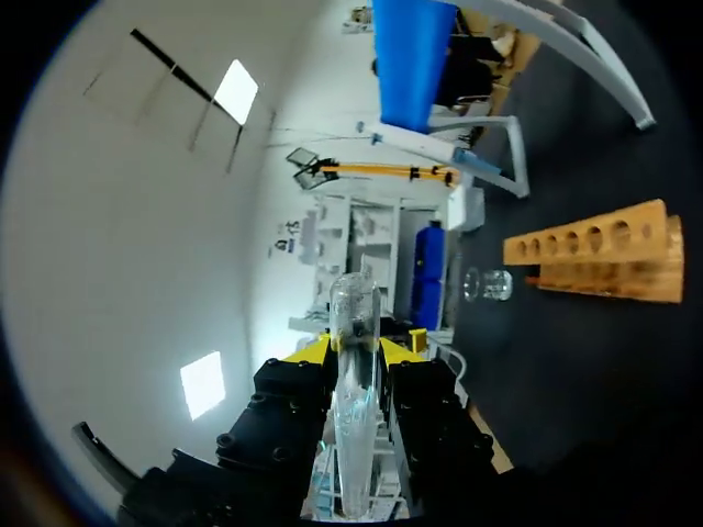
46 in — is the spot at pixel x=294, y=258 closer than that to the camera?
nope
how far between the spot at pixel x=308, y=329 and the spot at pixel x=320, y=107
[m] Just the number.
2.688
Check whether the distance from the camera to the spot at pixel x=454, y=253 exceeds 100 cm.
yep
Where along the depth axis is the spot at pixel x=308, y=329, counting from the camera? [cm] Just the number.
191.9
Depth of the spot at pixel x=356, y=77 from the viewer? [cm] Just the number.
252.1
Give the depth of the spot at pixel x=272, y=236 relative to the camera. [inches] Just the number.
101.5
